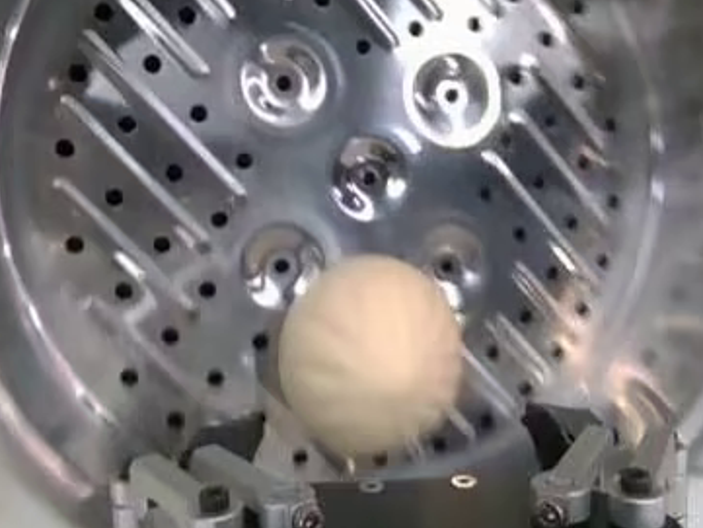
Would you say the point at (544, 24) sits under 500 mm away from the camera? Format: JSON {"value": true}
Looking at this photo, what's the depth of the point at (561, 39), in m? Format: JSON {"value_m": 0.291}
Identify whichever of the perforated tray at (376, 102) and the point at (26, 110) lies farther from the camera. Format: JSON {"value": "perforated tray at (376, 102)"}
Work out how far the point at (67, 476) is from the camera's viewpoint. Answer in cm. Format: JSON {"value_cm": 21.3}
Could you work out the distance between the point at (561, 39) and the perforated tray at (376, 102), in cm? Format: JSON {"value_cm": 9.5}
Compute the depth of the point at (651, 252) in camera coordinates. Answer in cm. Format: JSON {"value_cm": 29.2}
